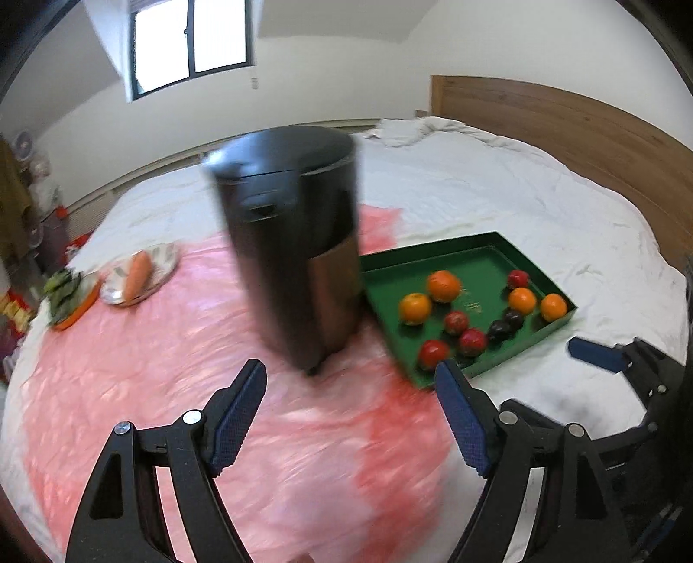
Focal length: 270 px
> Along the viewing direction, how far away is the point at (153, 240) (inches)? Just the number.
20
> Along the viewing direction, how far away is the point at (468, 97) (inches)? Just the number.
45
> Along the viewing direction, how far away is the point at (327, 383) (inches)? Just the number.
10
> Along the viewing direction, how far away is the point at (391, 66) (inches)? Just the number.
60
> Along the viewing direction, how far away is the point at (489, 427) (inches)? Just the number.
3
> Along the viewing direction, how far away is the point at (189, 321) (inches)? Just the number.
13
